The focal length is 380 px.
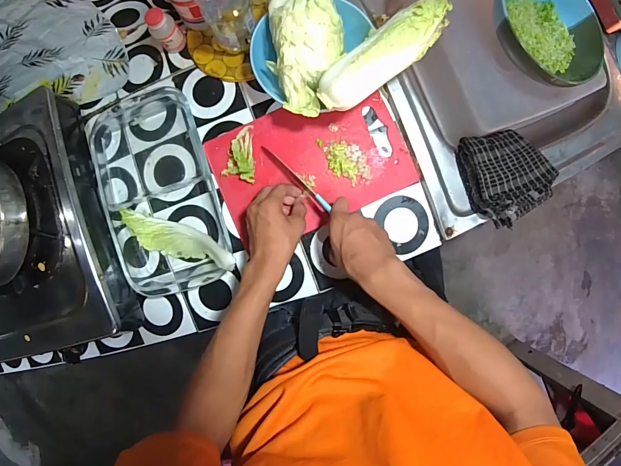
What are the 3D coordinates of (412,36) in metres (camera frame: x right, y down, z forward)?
(0.124, -0.226, 0.391)

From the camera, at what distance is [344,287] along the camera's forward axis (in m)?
0.534

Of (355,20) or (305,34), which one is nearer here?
(305,34)

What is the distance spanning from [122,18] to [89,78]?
0.392 feet

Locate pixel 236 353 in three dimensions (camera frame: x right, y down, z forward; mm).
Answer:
(-82, 140, 413)

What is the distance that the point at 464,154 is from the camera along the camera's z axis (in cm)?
52.3

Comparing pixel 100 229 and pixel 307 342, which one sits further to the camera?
pixel 100 229

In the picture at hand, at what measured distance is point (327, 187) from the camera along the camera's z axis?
54.3 centimetres

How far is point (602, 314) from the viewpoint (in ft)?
4.460

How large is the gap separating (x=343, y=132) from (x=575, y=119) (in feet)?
1.620

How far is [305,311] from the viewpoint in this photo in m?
0.456

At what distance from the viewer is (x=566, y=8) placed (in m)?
0.428

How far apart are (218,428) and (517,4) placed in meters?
0.710

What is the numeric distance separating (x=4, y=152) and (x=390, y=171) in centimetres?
59.6

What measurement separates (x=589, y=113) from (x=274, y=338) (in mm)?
725

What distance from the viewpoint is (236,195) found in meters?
0.540

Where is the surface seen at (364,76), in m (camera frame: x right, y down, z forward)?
(0.065, -0.181, 0.412)

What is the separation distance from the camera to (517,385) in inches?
12.10

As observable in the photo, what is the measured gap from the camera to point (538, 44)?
0.448 m

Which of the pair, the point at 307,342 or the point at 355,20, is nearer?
the point at 307,342

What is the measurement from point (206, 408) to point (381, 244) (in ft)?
0.903
